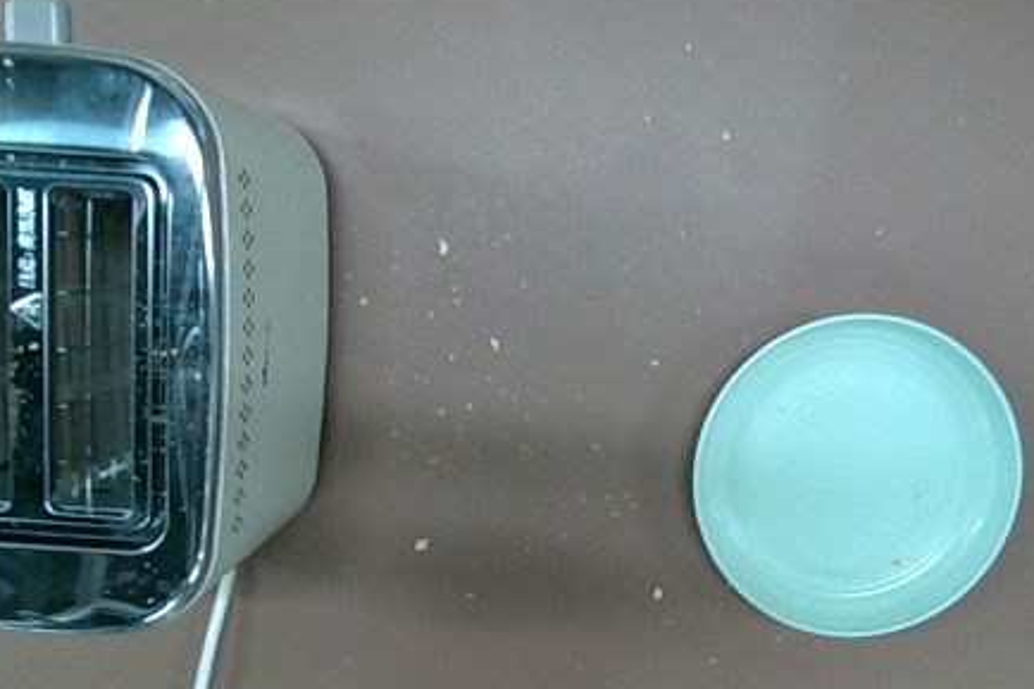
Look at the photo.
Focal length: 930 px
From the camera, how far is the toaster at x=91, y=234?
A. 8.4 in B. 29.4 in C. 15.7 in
C.
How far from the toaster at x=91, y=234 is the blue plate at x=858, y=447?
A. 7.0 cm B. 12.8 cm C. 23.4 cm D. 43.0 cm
D.
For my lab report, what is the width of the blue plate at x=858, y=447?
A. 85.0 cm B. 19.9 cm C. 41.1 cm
B.
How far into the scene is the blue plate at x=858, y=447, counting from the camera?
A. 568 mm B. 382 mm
A.
